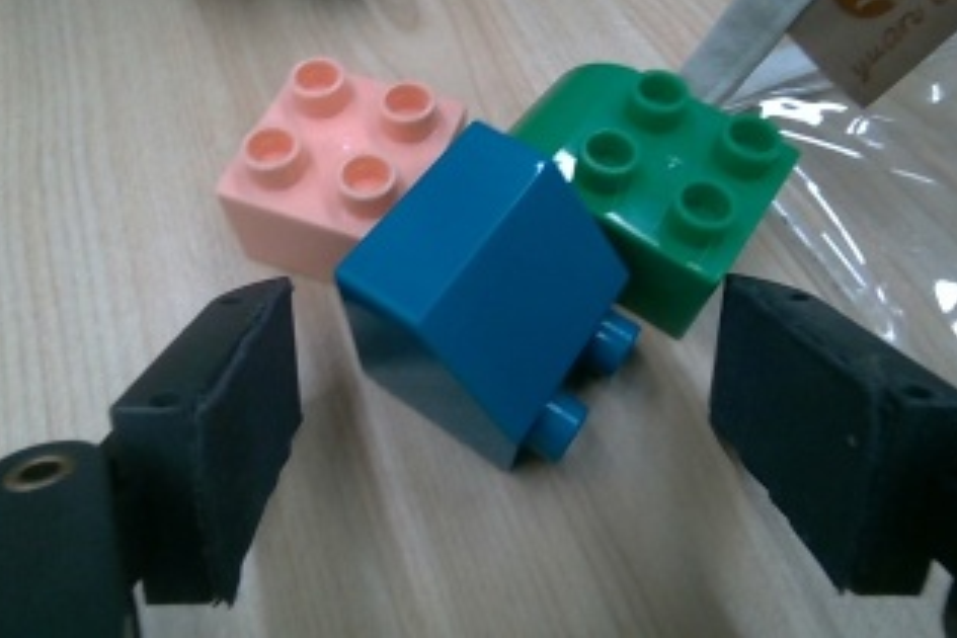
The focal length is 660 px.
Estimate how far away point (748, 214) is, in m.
0.099
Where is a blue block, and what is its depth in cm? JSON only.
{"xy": [481, 281], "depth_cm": 8.2}
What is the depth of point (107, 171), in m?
0.129
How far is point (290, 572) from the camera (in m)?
0.093
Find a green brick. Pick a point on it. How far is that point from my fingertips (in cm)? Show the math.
Where the fingertips would meet: pixel (504, 312), depth ≈ 11.2 cm
Green brick: pixel (679, 168), depth ≈ 10.4 cm
Ahead = object depth - fingertip depth = 10.4 - 11.2 = -0.8 cm
Right of the fingertips ≈ 2.7 cm
Down from the fingertips ≈ -2.3 cm
Straight-line distance = sqrt(ahead^2 + right^2 + down^2) = sqrt((-0.8)^2 + 2.7^2 + (-2.3)^2) = 3.6 cm
